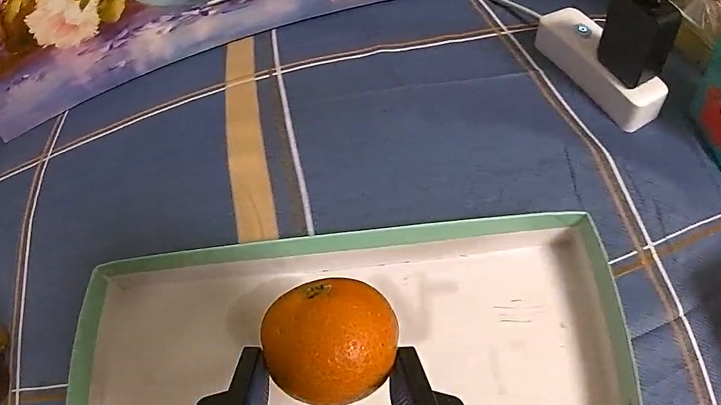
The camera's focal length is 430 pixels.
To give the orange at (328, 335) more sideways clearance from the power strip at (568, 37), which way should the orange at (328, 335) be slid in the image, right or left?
left
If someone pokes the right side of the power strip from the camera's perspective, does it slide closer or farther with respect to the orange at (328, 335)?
closer
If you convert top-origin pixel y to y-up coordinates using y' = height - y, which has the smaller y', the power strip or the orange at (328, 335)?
the orange
